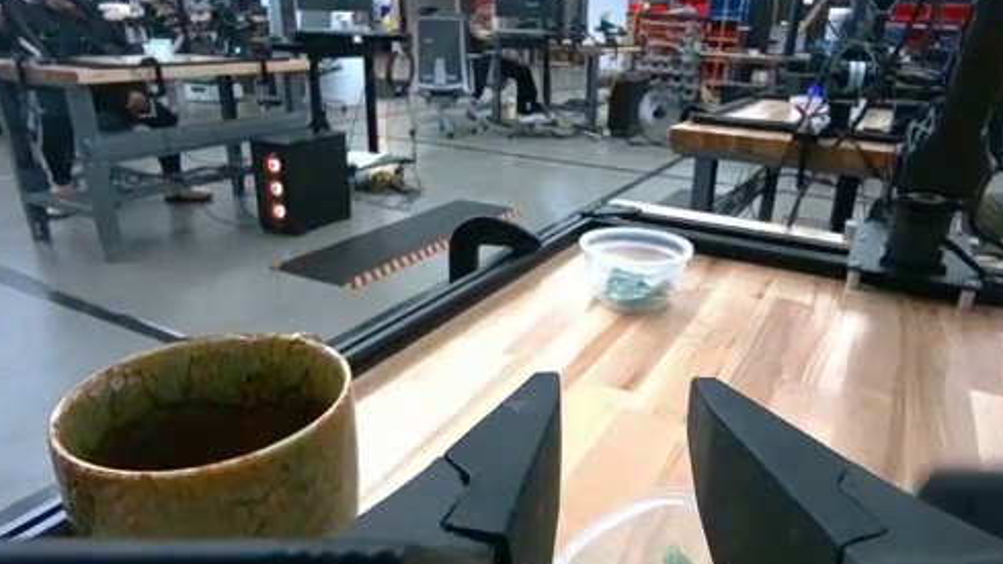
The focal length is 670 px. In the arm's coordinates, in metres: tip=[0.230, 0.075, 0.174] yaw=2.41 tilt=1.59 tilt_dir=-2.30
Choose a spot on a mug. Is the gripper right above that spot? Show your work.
Mug: at (202, 435)
Where the gripper would land: below the image
Offset right in the image ≈ -0.163 m
Offset up in the image ≈ 0.143 m
Image right, in the arm's axes = (cos(yaw), sin(yaw)) = (cos(2.41), sin(2.41)) = (-0.744, 0.668)
Image up, in the arm's axes = (-sin(yaw), cos(yaw)) = (-0.668, -0.744)
Move = offset right × image right + offset up × image up = -0.163 × (-0.744, 0.668) + 0.143 × (-0.668, -0.744) = (0.026, -0.215) m
Goal = tip + move = (0.230, 0.075) + (0.026, -0.215) = (0.256, -0.140) m
Length of the move = √(0.026² + (-0.215)²) = 0.217 m
Lined up (within 0.02 m)? 0.217 ≥ 0.02, so no
